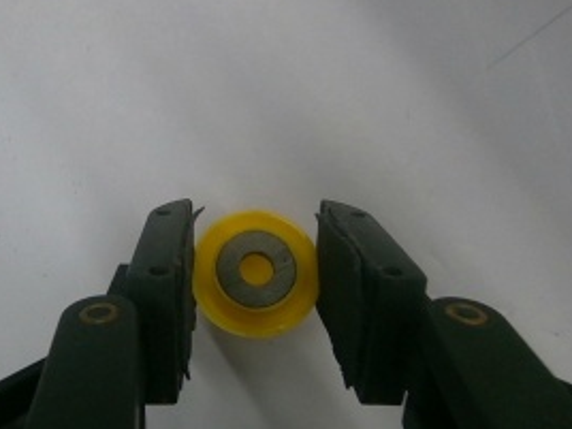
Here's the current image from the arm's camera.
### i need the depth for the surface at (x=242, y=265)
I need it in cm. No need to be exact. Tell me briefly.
From the lens, the surface at (x=242, y=265) is about 9 centimetres away.

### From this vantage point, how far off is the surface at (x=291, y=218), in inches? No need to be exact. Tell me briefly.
Relative to the camera, the surface at (x=291, y=218) sits at a depth of 5 inches.

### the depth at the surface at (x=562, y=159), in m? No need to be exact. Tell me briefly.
Measured from the camera, the surface at (x=562, y=159) is 0.14 metres away.

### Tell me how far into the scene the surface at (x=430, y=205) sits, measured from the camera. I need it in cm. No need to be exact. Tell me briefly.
The surface at (x=430, y=205) has a depth from the camera of 13 centimetres.

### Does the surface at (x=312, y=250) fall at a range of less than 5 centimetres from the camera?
No.

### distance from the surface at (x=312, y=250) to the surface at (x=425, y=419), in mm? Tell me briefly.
Measured point to point, the surface at (x=312, y=250) and the surface at (x=425, y=419) are 35 millimetres apart.

